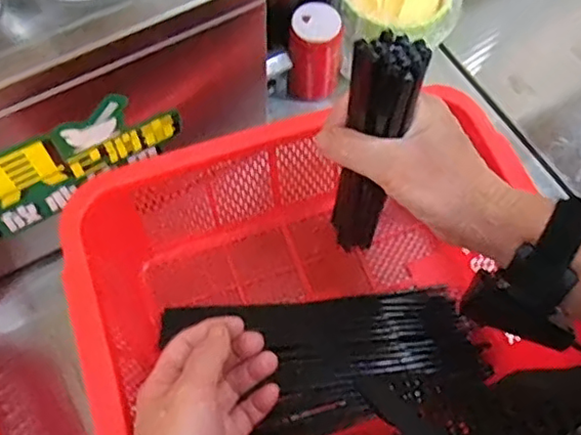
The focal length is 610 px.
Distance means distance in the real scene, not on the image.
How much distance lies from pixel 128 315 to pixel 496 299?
26.7 cm

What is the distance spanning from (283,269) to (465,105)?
203 millimetres

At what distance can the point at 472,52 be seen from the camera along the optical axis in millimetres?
677

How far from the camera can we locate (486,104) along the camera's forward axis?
61.8 cm

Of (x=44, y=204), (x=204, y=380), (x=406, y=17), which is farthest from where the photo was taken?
(x=406, y=17)

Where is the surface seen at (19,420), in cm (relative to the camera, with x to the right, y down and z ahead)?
(-23.3, 17.5, 52.9)

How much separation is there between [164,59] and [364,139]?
0.164m

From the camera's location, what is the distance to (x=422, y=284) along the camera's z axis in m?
0.534

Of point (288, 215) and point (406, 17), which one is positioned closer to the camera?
point (288, 215)

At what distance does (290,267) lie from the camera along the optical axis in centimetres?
53.3

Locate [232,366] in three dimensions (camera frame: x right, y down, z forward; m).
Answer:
(-0.040, 0.103, 0.422)

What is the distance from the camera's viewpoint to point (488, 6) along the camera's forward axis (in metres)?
0.708

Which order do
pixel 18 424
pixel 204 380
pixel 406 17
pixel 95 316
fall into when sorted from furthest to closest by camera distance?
pixel 406 17
pixel 18 424
pixel 95 316
pixel 204 380

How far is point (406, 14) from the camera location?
615 mm

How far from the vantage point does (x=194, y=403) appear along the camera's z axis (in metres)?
0.345

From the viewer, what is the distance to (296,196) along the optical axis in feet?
1.798

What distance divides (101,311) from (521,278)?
28.2cm

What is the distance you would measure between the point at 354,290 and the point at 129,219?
0.647 feet

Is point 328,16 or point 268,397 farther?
point 328,16

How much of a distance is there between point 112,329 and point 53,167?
0.122 metres

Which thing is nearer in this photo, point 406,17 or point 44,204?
point 44,204

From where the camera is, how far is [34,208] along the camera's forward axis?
18.29 inches

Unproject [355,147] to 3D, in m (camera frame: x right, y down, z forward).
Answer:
(0.040, -0.043, 0.378)
